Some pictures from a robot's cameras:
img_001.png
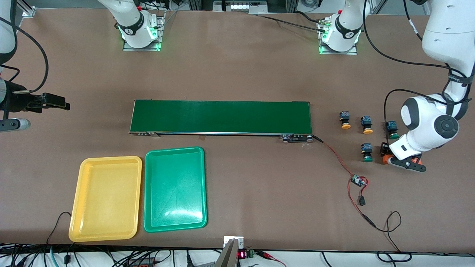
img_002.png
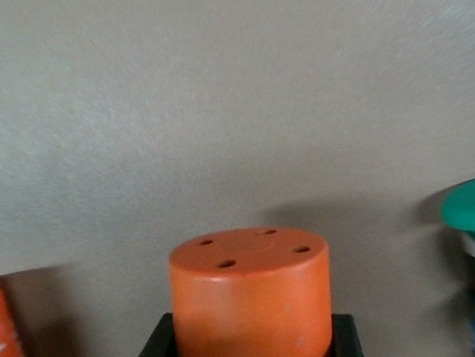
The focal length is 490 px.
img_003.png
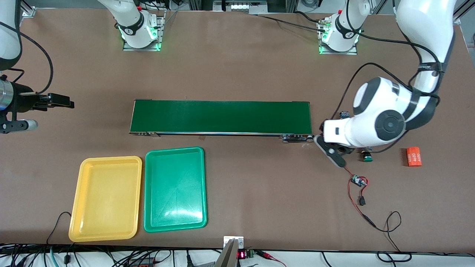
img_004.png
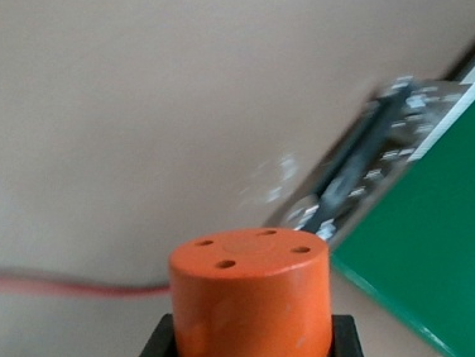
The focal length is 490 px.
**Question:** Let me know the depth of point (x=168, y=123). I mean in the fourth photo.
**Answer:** It's roughly 32.5 centimetres from the lens.

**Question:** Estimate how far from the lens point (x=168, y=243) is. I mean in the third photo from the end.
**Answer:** The camera is 18.9 centimetres from point (x=168, y=243).

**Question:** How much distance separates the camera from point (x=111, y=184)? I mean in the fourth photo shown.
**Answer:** Approximately 33.2 centimetres.

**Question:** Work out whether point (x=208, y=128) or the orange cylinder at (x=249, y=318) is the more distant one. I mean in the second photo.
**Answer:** My answer is point (x=208, y=128).

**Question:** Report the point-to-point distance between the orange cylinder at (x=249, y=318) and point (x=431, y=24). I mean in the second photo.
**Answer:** Just about 11.2 centimetres.

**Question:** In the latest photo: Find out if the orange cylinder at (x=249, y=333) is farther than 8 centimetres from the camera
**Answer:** Yep.

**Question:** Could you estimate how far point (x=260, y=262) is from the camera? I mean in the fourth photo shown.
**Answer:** Approximately 12.8 centimetres.

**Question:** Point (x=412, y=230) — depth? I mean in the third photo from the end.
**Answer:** Its depth is about 17.2 centimetres.

